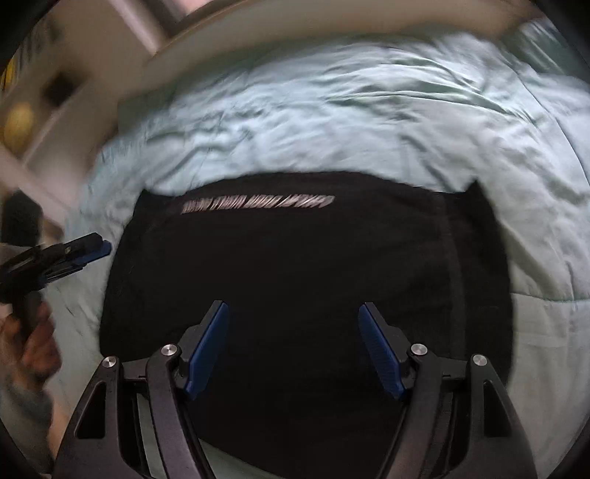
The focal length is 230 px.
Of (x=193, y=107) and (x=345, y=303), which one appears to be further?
(x=193, y=107)

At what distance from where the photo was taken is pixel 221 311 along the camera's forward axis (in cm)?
10.4

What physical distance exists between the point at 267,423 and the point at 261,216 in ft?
0.746

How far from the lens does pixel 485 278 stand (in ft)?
0.509

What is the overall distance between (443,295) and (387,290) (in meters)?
0.054

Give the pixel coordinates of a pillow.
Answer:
[545,48]

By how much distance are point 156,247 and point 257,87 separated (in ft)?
1.320

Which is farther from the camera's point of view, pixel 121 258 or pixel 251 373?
pixel 121 258

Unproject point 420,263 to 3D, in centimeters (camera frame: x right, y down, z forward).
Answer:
(11.3, 1.7, 18.3)

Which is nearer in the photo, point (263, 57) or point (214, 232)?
point (214, 232)

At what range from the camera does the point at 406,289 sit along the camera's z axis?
177 mm

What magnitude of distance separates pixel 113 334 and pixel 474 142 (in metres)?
0.605

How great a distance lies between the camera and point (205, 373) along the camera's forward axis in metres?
0.075

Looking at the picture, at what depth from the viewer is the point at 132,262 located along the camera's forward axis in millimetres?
298

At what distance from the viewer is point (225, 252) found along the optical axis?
0.251m

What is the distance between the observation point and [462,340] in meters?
0.140

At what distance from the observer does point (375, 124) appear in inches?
11.48

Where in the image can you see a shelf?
[44,110]

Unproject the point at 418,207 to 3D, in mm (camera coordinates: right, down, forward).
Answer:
(130, -39, 213)
